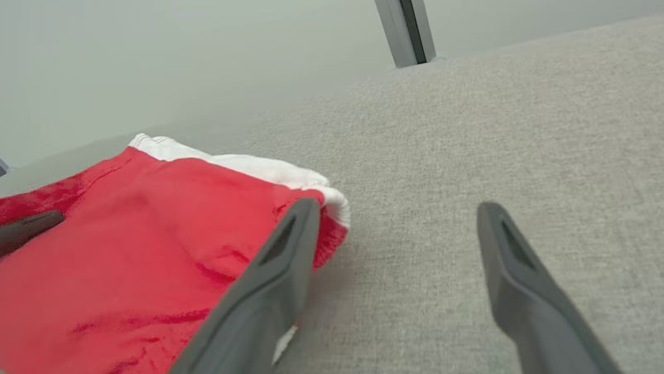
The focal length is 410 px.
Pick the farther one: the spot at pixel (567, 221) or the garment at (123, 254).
The garment at (123, 254), by depth.
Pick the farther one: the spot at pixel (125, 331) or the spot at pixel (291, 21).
The spot at pixel (291, 21), by depth.
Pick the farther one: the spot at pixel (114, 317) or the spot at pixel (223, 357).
The spot at pixel (114, 317), by depth.
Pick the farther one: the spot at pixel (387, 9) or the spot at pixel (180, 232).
The spot at pixel (387, 9), by depth.
